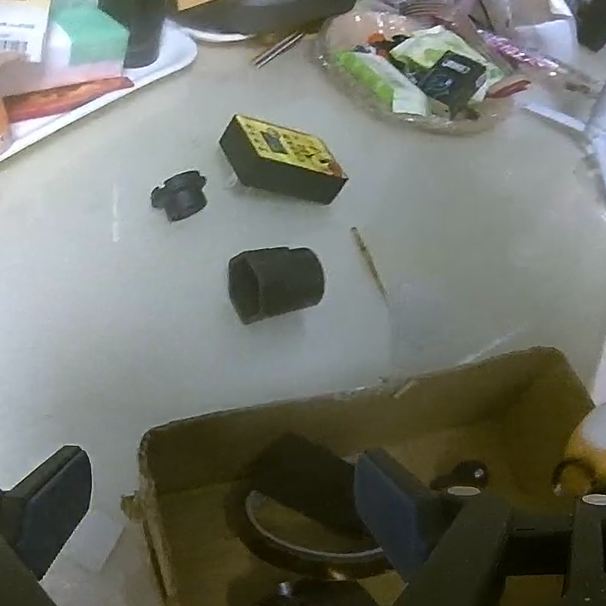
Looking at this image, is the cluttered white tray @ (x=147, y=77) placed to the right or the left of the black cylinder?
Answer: Left.
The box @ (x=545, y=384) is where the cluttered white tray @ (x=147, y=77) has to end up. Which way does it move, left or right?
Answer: Right.
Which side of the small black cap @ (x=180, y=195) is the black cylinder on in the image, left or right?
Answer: Right.
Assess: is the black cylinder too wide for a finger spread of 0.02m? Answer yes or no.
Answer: Yes.
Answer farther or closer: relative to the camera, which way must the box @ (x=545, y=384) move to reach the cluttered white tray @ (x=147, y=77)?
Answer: Farther.
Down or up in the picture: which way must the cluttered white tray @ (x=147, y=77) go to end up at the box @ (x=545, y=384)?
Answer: Down.
